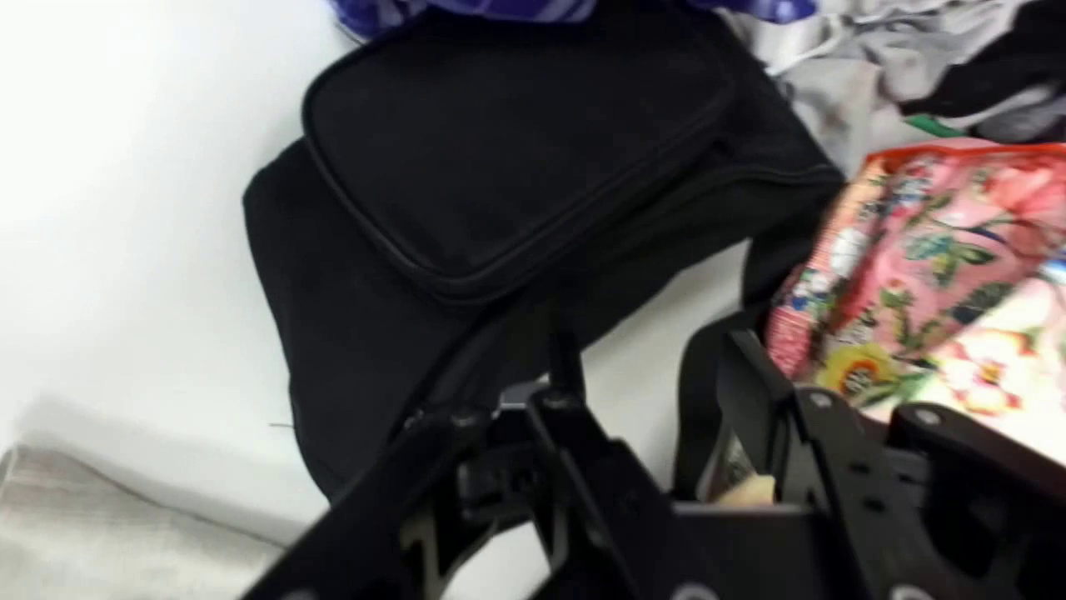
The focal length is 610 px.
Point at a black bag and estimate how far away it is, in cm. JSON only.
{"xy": [530, 163], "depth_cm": 23.4}
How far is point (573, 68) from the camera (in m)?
0.253
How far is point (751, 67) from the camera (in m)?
0.284
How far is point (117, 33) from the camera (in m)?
0.219
